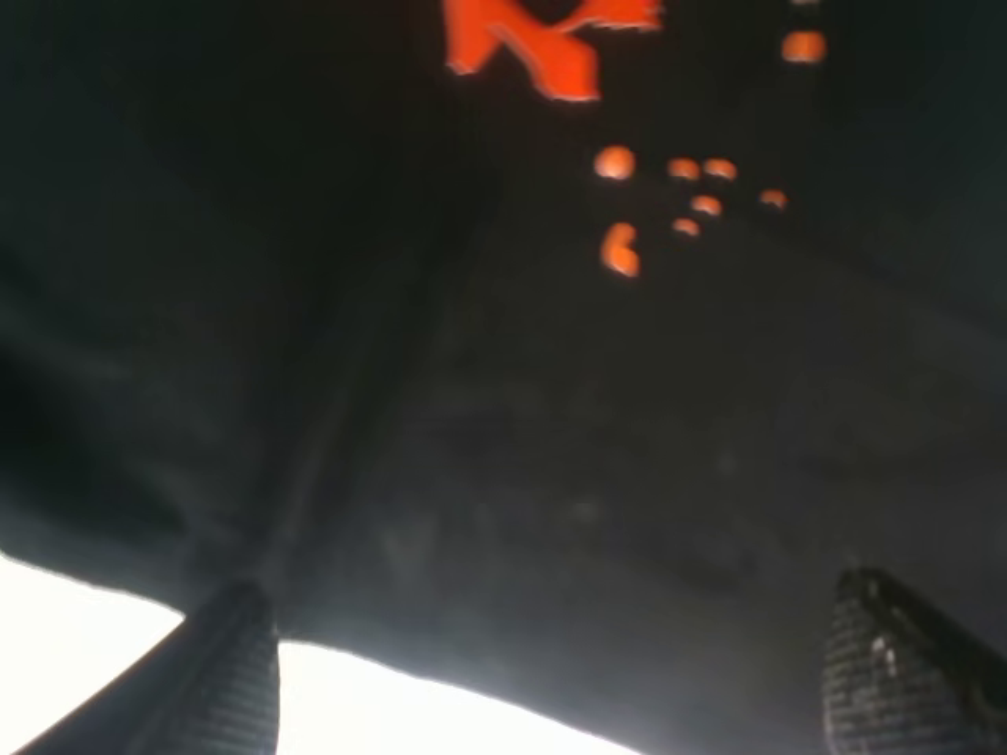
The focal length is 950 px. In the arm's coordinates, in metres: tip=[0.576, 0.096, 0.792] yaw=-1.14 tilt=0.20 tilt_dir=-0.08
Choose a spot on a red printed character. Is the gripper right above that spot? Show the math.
Red printed character: pixel (535, 40)
Spot straight below the gripper: (496, 467)
Gap right in the image ≈ 0.008 m
Gap up in the image ≈ 0.077 m
Image right, in the arm's axes = (cos(yaw), sin(yaw)) = (cos(-1.14), sin(-1.14)) = (0.418, -0.909)
Image up, in the arm's axes = (-sin(yaw), cos(yaw)) = (0.909, 0.418)
Move = gap right · image right + gap up · image up = 0.008 · (0.418, -0.909) + 0.077 · (0.909, 0.418) = (0.073, 0.025) m
New position = tip + move = (0.576, 0.096) + (0.073, 0.025) = (0.649, 0.121) m
Distance to move = √(0.073² + 0.025²) = 0.077 m
Lined up (within 0.02 m)? 0.077 ≥ 0.02, so no
